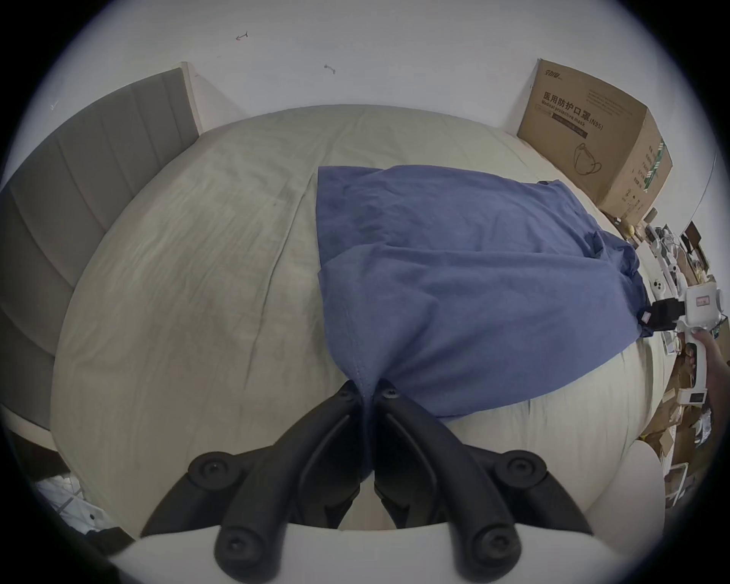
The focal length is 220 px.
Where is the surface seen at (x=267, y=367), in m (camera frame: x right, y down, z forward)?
(-0.072, 0.055, 0.143)

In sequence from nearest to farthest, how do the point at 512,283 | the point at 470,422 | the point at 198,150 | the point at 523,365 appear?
the point at 470,422 → the point at 523,365 → the point at 512,283 → the point at 198,150

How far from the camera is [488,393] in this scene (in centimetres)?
13.9

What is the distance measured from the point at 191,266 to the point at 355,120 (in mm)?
567

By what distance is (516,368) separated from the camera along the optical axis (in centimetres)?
15.0

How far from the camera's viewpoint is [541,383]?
0.141 metres

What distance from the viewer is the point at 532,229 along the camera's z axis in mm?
243

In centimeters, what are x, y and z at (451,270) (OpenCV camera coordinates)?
(8.0, -2.1, 19.0)

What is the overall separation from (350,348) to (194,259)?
210 mm

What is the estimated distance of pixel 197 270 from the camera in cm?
18.7

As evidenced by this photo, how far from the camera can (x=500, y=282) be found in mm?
186

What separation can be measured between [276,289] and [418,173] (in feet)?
0.878

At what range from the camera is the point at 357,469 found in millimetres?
80

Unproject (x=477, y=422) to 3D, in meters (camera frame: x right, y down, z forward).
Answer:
(0.083, 0.096, 0.128)

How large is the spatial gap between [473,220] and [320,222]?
18.5 centimetres

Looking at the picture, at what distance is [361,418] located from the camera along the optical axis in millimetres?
86

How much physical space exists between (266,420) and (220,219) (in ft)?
0.811

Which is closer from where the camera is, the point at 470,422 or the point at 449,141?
the point at 470,422

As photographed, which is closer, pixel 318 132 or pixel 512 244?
pixel 512 244

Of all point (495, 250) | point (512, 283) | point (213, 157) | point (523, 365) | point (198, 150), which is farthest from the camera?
point (198, 150)

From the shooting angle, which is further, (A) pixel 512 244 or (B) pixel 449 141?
(B) pixel 449 141

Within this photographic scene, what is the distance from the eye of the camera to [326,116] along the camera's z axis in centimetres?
51.9

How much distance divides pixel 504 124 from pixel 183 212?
50.55 inches
